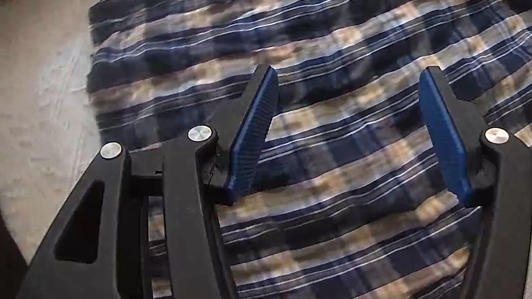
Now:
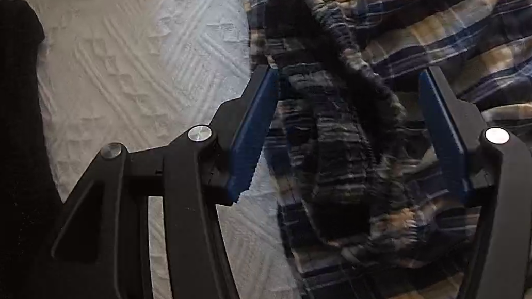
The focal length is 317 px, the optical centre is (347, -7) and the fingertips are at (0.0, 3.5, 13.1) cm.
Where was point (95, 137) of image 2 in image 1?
[21, 193]
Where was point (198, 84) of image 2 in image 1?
[71, 147]
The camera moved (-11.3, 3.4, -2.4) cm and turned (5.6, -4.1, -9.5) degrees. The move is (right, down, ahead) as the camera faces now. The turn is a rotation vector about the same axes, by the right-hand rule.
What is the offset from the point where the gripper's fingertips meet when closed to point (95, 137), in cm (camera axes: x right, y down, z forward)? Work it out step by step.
Match in image 1: (21, 193)
Lens distortion: too large to triangulate
Estimated depth ≈ 12.2 cm
Right of the camera ≈ -14.3 cm
Down from the camera ≈ 8.2 cm
Offset = (right, down, depth) - fingertips = (-14.3, 8.2, 12.2) - (0.0, 3.5, 13.1) = (-14.3, 4.7, -0.9) cm
Between the fingers? no
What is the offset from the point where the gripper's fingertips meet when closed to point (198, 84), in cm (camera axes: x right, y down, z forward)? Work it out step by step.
Match in image 1: (71, 147)
Lens distortion: too large to triangulate
Estimated depth ≈ 16.6 cm
Right of the camera ≈ -8.7 cm
Down from the camera ≈ 5.3 cm
Offset = (right, down, depth) - fingertips = (-8.7, 5.3, 16.6) - (0.0, 3.5, 13.1) = (-8.7, 1.8, 3.5) cm
Between the fingers? no
